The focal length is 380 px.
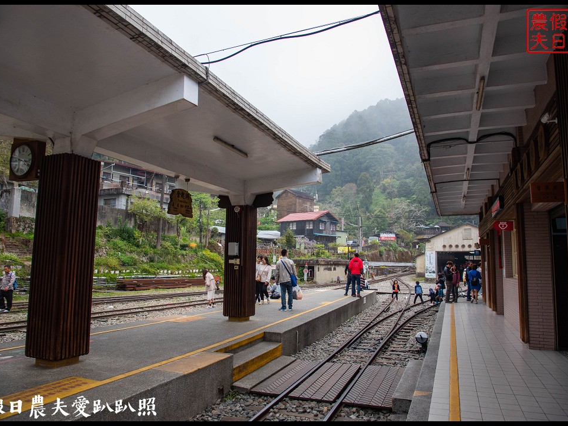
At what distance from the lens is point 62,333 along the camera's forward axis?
4.96m

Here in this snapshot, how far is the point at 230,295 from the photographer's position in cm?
919

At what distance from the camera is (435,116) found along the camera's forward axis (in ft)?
19.3

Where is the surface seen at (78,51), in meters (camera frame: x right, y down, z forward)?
(-2.31, -1.82, 4.25)

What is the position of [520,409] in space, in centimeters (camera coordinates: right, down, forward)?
(258, 215, 422)

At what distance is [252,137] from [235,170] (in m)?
2.08

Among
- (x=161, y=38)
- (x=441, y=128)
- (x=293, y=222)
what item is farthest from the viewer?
(x=293, y=222)

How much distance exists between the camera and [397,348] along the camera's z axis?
9.36 metres

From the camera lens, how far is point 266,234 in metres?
48.0

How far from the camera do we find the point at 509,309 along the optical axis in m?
9.30

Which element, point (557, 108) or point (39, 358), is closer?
point (557, 108)

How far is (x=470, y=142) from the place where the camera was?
23.0 feet

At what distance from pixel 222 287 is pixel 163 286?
14.8 feet

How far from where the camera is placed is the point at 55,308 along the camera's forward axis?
4960mm

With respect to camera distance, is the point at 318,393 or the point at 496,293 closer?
the point at 318,393

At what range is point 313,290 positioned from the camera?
70.9ft

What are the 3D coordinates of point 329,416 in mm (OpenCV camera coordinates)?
(597, 2698, 5058)

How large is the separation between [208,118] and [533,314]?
6626 mm

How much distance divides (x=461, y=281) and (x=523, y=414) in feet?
108

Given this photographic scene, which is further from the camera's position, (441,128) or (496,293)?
(496,293)

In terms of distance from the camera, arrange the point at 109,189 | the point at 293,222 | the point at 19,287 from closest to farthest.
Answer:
the point at 19,287
the point at 109,189
the point at 293,222

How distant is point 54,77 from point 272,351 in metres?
5.78

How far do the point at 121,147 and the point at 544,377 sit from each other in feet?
23.9
